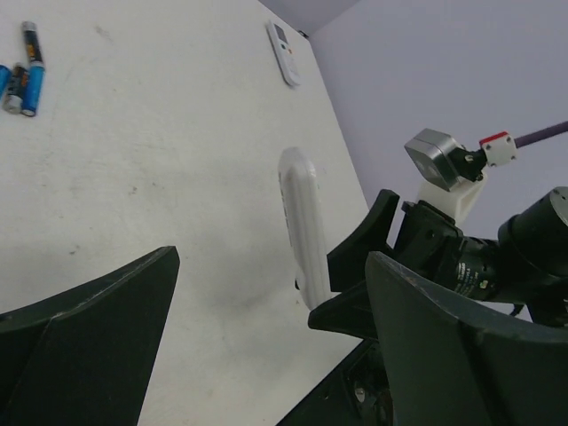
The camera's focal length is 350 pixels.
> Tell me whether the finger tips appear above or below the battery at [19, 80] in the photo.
Below
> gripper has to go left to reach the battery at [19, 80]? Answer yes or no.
Yes
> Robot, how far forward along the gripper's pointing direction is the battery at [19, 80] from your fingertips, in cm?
16.2 centimetres
